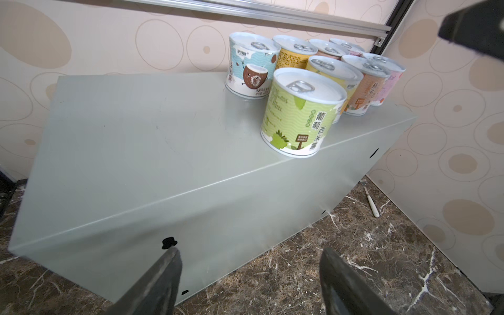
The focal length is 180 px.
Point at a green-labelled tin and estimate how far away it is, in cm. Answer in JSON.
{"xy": [307, 97], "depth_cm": 15.3}
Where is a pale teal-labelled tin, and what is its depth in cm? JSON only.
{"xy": [254, 51], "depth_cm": 22.4}
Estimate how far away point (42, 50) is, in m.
0.353
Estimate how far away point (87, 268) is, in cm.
13.9
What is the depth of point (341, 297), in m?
0.074
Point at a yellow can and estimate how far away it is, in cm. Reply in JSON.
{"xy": [296, 50], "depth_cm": 26.0}
